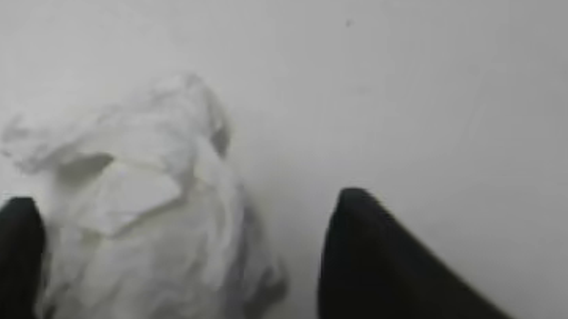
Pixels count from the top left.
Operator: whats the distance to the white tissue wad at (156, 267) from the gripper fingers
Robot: 1.0 inches
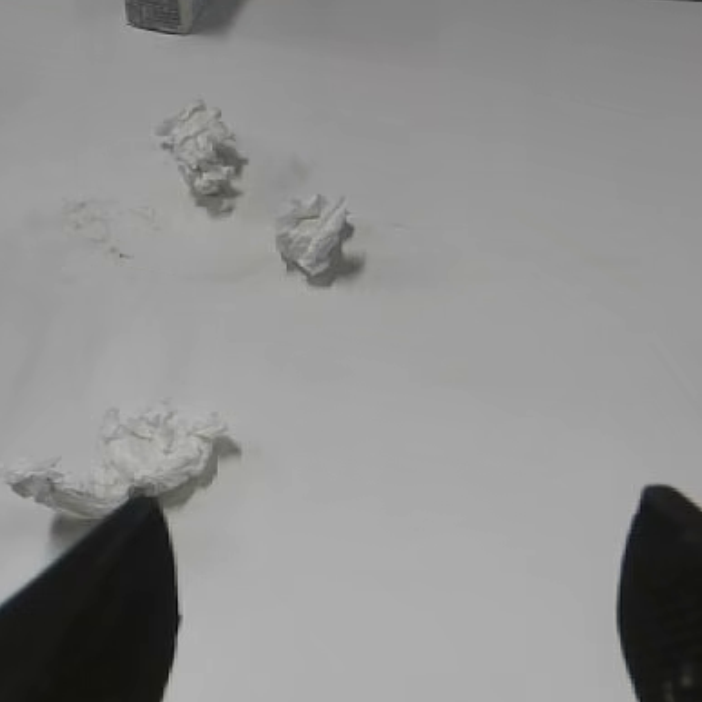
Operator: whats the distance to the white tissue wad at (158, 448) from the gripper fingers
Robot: 10.4 inches
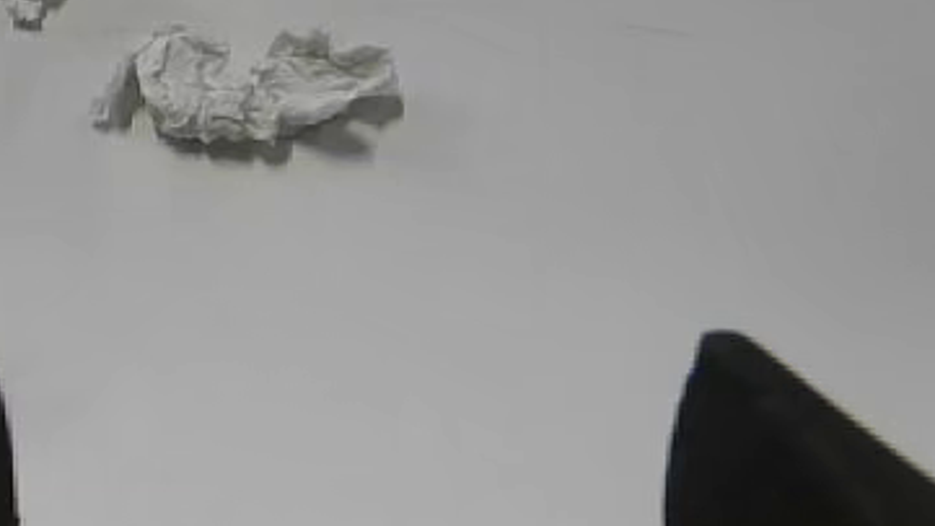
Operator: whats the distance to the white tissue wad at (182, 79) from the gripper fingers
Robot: 11.7 inches
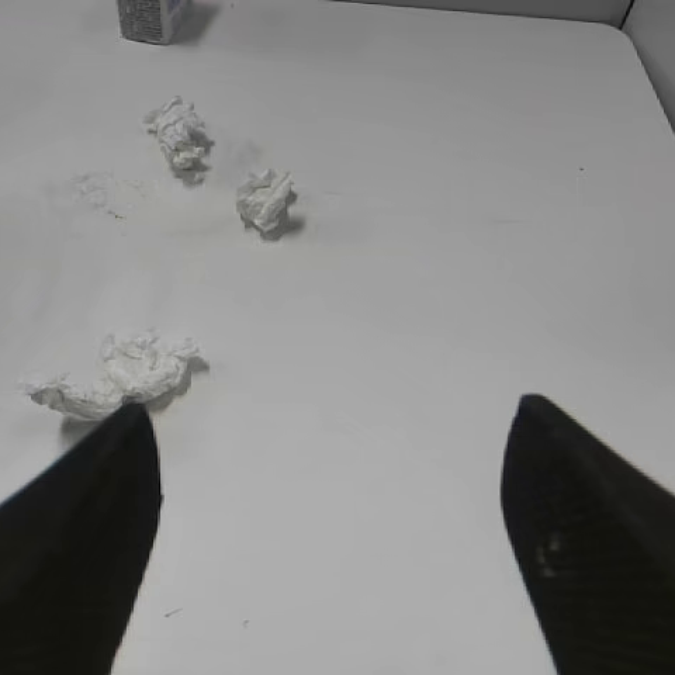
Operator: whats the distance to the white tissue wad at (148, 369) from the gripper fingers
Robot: 10.4 inches
